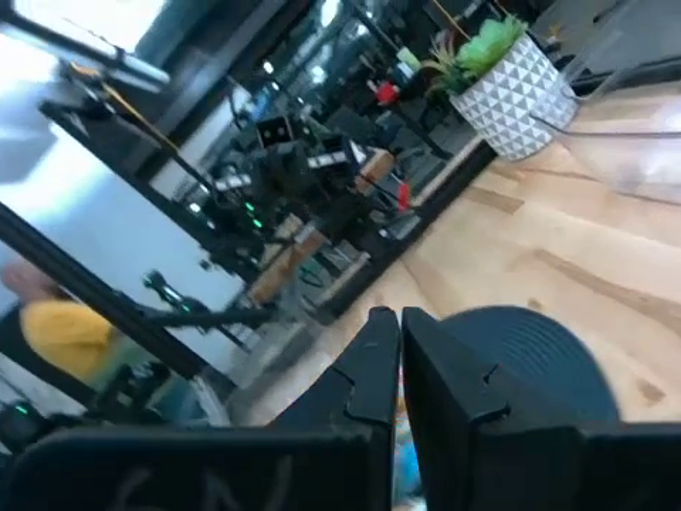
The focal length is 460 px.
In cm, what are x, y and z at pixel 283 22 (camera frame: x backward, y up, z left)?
(-472.6, 238.7, 58.3)

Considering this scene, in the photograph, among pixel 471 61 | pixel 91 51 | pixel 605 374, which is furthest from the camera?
pixel 91 51

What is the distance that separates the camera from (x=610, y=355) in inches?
11.66

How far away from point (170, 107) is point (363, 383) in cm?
526.7

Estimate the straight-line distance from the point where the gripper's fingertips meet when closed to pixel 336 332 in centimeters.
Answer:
63.4

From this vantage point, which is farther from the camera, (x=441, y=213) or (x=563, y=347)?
(x=441, y=213)

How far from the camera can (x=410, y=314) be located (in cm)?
10.1

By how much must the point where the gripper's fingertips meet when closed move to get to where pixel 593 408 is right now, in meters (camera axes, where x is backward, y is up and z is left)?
(-0.168, -0.076, -0.141)

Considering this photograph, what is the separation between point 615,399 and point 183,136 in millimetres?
5092

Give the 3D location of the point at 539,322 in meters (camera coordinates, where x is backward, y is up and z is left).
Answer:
(-0.369, -0.055, -0.163)

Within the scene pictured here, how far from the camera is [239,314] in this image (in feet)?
2.553

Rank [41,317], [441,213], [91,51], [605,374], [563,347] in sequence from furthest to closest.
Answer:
[91,51]
[41,317]
[441,213]
[563,347]
[605,374]

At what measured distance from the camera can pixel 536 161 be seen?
0.600 m

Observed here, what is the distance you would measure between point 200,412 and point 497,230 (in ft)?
1.775

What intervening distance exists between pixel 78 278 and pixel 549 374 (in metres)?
0.691

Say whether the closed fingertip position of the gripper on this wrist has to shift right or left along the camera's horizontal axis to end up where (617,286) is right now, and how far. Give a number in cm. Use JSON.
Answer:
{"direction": "right", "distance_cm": 19.1}

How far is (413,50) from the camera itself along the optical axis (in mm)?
4691

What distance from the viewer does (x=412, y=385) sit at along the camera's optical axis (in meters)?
0.092

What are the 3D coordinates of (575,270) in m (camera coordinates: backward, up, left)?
(-0.383, -0.013, -0.200)

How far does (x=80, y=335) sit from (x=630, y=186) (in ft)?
7.756

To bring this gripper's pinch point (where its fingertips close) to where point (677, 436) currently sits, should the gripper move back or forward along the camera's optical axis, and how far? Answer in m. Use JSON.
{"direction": "back", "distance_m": 0.075}

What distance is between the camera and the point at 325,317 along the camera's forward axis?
0.787 m

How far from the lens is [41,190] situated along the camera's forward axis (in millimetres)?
3163

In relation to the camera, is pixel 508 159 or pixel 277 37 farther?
pixel 277 37

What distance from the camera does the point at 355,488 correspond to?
1.36 inches

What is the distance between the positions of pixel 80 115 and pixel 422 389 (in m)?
2.688

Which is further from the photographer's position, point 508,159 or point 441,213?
point 441,213
